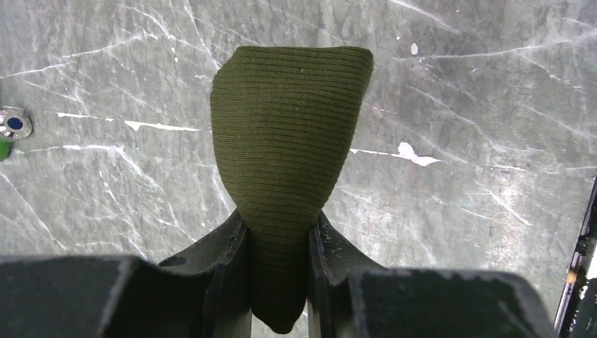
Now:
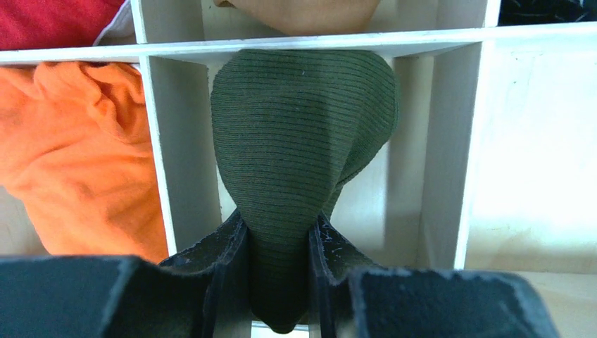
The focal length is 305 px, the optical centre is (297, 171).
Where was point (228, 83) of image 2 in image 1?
moved
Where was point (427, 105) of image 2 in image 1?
out of view
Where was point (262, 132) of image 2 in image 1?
moved
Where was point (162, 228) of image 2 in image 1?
out of view
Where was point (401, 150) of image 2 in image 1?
out of view
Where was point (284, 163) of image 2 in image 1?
moved
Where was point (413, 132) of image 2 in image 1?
out of view
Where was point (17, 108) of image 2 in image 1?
out of view
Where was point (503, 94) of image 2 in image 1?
out of view
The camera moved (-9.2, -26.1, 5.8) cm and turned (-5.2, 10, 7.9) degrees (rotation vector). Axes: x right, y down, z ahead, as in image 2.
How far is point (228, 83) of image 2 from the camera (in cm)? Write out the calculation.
Match in image 1: it moved, so can't triangulate
Depth: about 9.9 cm
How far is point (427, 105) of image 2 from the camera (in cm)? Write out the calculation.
Match in image 1: out of view, so can't triangulate
Depth: about 13.8 cm
